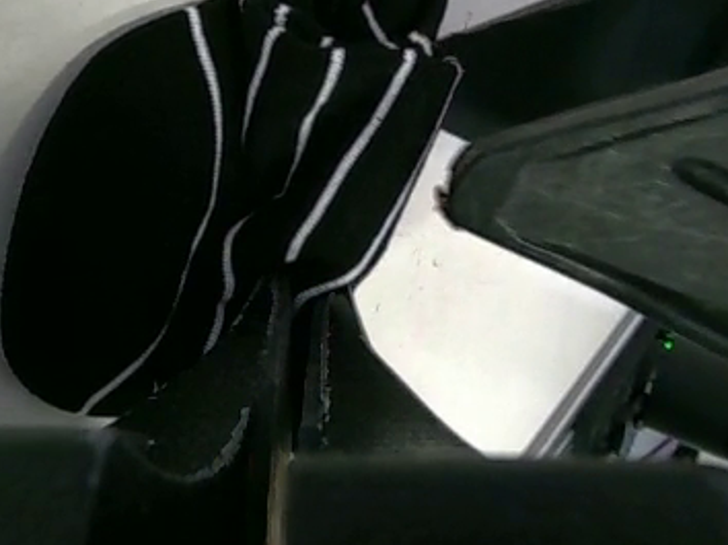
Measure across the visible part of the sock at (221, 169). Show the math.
Real size ≈ 8.5 cm
Edge pixels: (1, 309), (435, 34)
Apparent size = √((435 − 1)² + (309 − 34)²) = 514 px
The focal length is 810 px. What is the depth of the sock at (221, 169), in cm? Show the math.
Depth = focal length × real size / apparent size = 810 × 8.5 / 514 = 13.4 cm
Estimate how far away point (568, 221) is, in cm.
12.3
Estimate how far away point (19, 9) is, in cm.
10.9
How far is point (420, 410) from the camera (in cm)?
8.6
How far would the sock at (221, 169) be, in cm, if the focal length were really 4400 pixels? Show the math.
Depth = focal length × real size / apparent size = 4400 × 8.5 / 514 = 72.8 cm
